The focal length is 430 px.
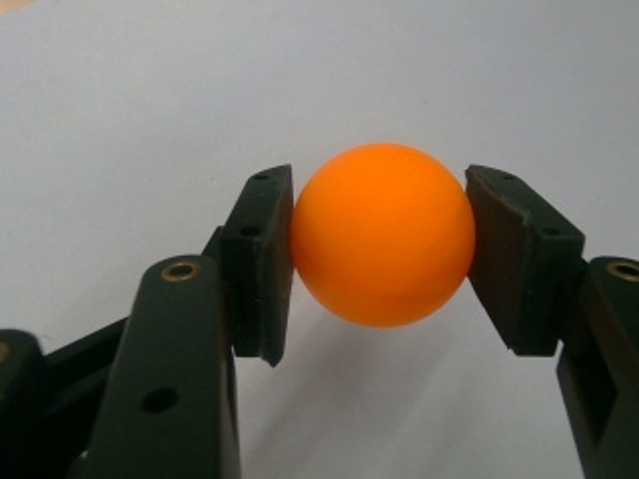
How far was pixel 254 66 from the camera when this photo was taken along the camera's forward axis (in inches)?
7.84

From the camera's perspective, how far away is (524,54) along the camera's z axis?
221 millimetres

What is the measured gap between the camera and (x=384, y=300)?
9.9 cm

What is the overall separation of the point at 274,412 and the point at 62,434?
0.070 m

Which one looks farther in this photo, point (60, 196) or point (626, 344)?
point (60, 196)

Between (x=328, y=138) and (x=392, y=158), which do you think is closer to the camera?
(x=392, y=158)

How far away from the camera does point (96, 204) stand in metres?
0.159

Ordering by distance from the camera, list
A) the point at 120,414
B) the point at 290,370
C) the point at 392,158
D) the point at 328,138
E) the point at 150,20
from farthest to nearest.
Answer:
the point at 150,20 > the point at 328,138 > the point at 290,370 > the point at 392,158 > the point at 120,414

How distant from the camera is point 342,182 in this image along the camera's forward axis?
0.330 ft

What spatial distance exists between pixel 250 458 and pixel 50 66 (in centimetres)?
17.8

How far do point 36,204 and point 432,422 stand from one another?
5.99 inches

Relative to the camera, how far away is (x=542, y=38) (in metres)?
0.230

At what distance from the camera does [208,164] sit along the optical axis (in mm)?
171

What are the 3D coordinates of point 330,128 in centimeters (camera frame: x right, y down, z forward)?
(0.5, -4.7, 18.5)

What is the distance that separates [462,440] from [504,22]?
0.218 metres

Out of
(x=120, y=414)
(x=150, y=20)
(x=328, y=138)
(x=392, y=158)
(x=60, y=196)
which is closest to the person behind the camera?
(x=120, y=414)

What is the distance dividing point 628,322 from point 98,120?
7.36 inches

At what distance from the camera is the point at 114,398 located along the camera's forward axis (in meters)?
0.054

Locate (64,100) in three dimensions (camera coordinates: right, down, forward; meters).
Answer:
(-0.103, -0.056, 0.181)

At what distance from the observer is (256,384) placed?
0.133 metres

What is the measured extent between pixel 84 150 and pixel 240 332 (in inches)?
4.77

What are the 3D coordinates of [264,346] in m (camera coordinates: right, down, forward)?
(-0.011, 0.022, 0.089)

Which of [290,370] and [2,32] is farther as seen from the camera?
[2,32]
